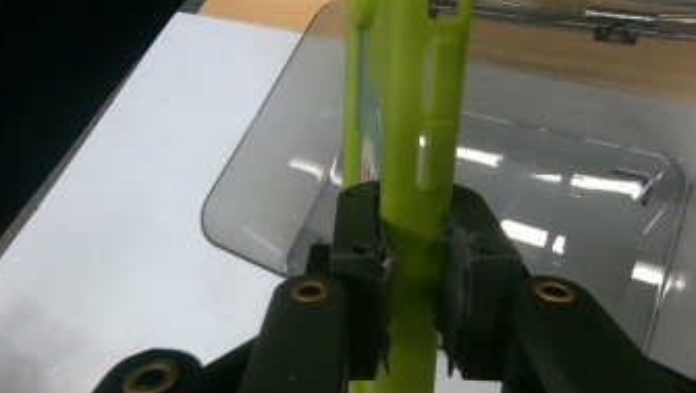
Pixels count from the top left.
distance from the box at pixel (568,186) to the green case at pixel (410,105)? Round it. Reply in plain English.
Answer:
I'd say 24 cm.
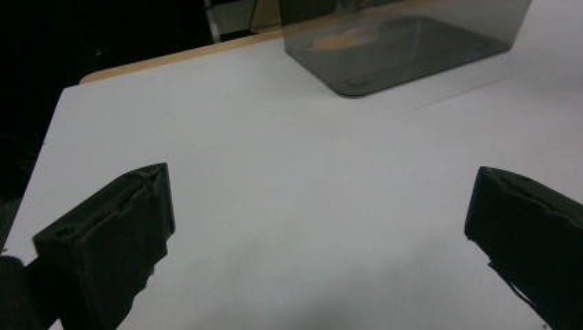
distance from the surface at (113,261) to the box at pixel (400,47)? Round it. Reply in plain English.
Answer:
I'd say 28 cm.
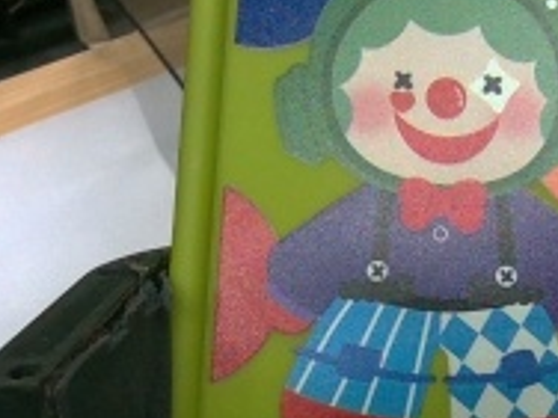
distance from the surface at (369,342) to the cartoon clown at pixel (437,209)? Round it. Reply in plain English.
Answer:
I'd say 2 cm.
